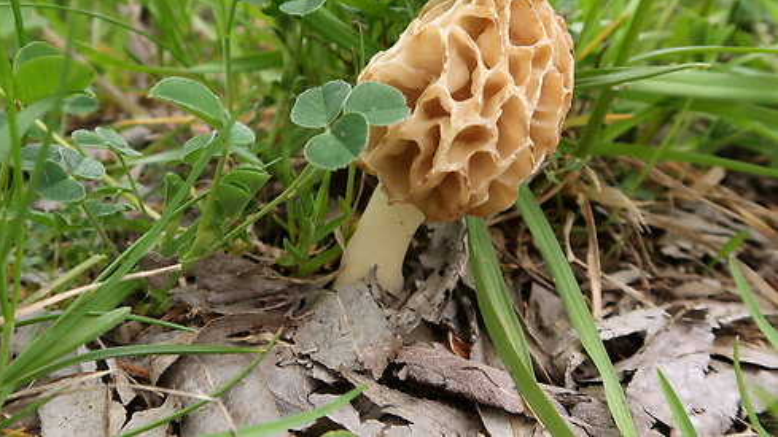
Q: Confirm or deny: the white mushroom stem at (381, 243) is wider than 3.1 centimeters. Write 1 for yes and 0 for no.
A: 0
